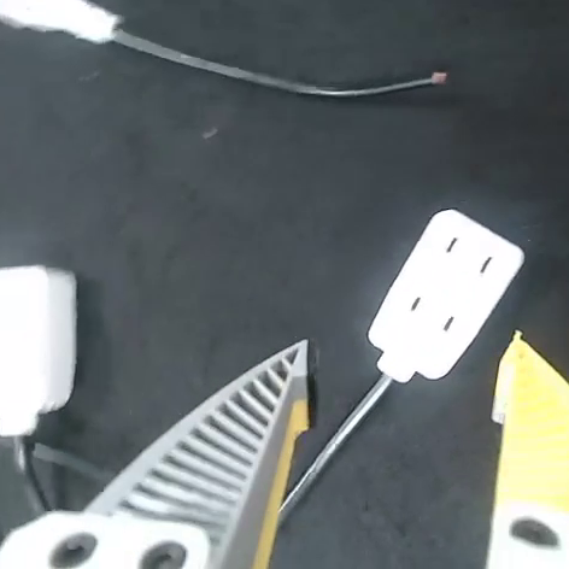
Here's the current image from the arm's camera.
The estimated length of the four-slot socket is 58 millimeters.
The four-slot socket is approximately 32 millimeters in width.
